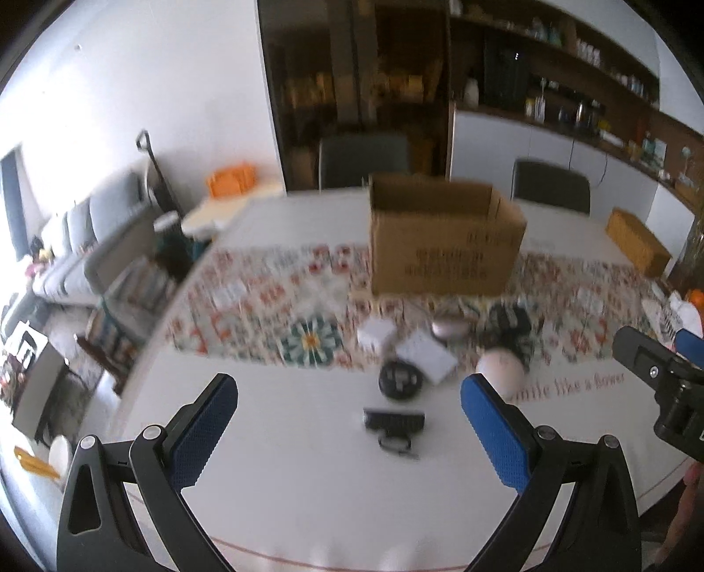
Taking depth into account, the pinkish dome @ x=501, y=369 and the open cardboard box @ x=444, y=237 are 19.4cm apart.
The actual distance between the surface at x=330, y=284 and the white table @ x=308, y=493 is close to 34.0cm.
The direct distance between the surface at x=480, y=328 and the white flat box @ x=427, y=356 works out to 11.4cm.
From the viewpoint of this photo, the small white cube @ x=375, y=334 is 36.0cm away.
From the look of it, the round black disc @ x=400, y=379 is 31.2cm from the camera.
When the pinkish dome @ x=501, y=369 and the surface at x=565, y=334 are compared by camera distance, the farther is the surface at x=565, y=334.
The distance between the lens and the white flat box @ x=427, y=356 is 34.2cm.
